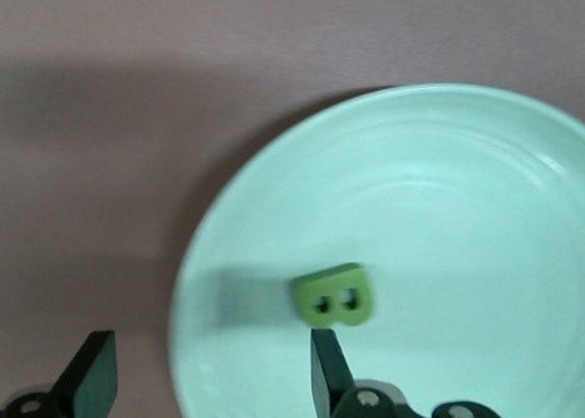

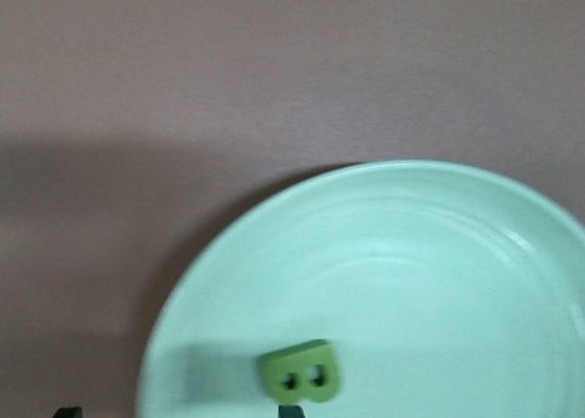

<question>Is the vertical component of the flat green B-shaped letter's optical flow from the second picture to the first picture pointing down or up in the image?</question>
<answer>up</answer>
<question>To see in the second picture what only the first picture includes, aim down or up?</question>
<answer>down</answer>
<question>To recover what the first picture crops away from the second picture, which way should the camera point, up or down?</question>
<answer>up</answer>
